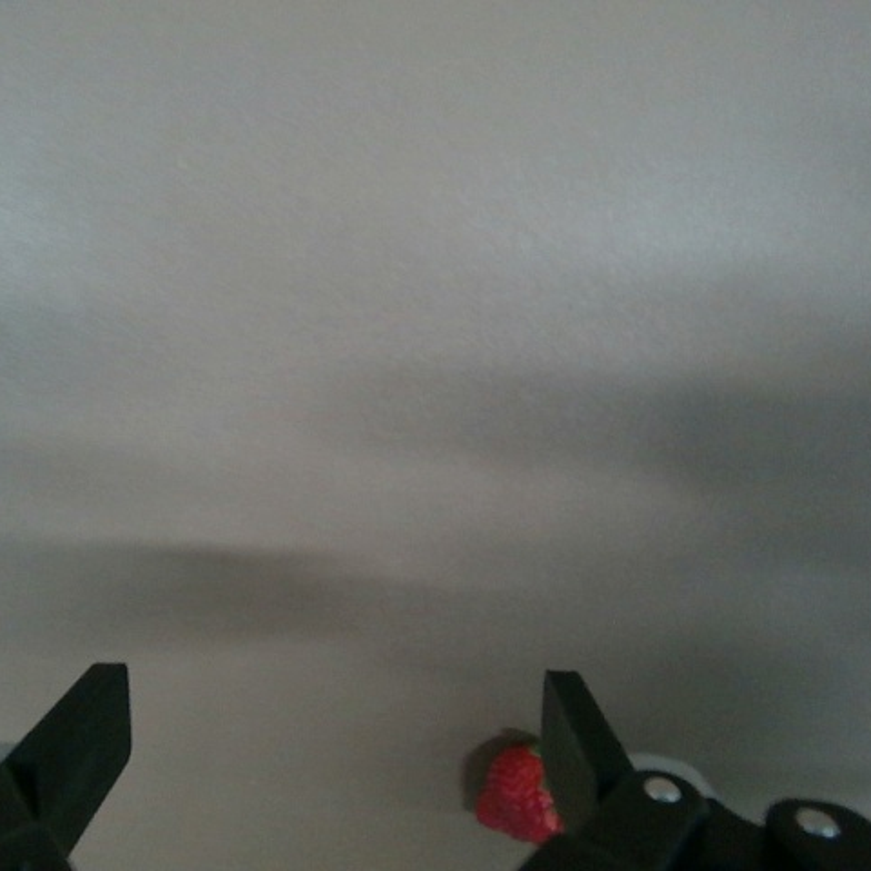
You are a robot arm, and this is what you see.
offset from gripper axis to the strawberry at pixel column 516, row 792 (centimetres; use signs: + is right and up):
[+6, -6]
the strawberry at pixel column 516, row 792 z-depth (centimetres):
24
